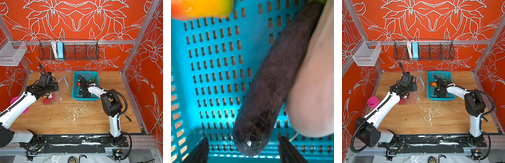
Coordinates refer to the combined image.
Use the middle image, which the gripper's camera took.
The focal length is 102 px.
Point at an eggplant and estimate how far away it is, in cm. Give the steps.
Location: (267, 83)
Edge pixels: (259, 68), (293, 83)
Span in pixels = sqrt((293 - 259)^2 + (83 - 68)^2) = 37 px
Real span ≈ 3.1 cm
Depth = focal length * real span / span in pixels = 102 * 3.1 / 37 = 8.5 cm
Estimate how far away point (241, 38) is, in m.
0.116
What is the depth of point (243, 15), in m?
0.113
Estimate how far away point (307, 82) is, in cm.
7.7
